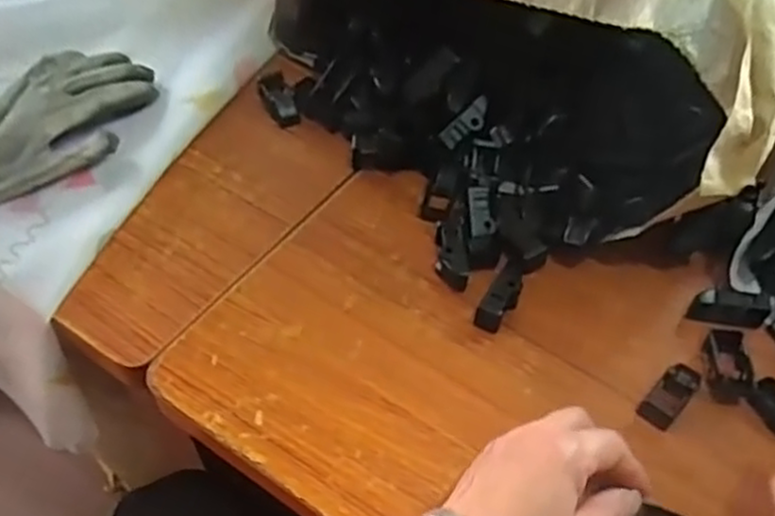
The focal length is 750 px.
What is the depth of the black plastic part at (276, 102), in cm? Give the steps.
Edges: (267, 72), (293, 126)
Actual size: about 5.0 cm
Size in the image = sqrt((293 - 267)^2 + (126 - 72)^2) = 60 px
Distance = focal length * actual size / size in the image = 750 * 5.0 / 60 = 62.5 cm
